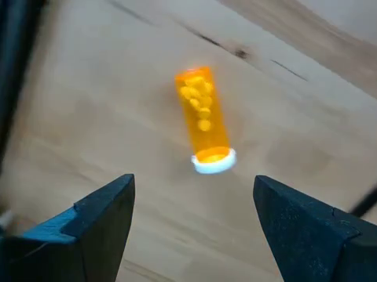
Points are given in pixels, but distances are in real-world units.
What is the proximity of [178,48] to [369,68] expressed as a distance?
113mm

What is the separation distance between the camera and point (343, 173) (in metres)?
0.18

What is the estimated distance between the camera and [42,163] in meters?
0.18

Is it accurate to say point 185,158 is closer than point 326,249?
No

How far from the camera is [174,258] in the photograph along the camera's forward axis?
0.21 m

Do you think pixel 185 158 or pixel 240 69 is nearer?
pixel 240 69

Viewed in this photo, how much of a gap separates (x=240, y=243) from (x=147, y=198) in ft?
0.28

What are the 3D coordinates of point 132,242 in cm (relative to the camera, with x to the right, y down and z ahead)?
(-4.7, 8.5, 21.0)

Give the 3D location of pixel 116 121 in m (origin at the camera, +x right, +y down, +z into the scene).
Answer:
(-0.048, -0.013, 0.169)

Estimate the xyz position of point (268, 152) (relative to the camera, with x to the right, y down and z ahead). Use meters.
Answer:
(0.054, 0.008, 0.175)

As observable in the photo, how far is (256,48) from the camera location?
5.91 inches

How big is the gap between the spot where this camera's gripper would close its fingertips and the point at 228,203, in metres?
0.09

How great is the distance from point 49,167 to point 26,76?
0.07m

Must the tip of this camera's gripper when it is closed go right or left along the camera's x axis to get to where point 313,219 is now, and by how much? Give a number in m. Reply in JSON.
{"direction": "right", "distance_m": 0.030}

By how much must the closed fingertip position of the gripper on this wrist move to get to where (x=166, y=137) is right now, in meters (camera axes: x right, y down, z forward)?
(-0.019, -0.022, 0.063)

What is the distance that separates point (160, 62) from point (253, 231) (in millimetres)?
145

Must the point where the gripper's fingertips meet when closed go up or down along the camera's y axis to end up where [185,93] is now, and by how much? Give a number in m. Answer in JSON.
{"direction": "up", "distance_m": 0.049}

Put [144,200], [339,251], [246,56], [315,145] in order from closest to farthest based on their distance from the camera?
[339,251], [246,56], [315,145], [144,200]

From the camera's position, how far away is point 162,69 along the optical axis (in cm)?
15.6

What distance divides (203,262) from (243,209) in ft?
0.21

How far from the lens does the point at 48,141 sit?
0.18 metres

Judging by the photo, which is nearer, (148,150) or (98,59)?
(98,59)

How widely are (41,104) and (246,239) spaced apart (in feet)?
0.60

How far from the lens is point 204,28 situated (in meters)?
0.15

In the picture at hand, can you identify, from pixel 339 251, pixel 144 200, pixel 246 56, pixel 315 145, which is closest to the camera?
pixel 339 251

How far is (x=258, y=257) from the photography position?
0.21 meters

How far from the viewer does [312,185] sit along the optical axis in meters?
0.18
